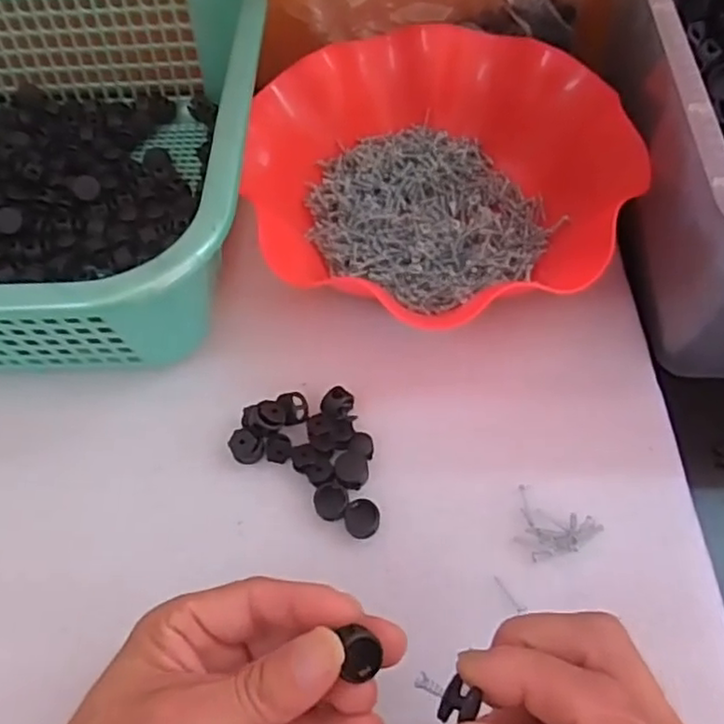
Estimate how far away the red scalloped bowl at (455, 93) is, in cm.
38.9
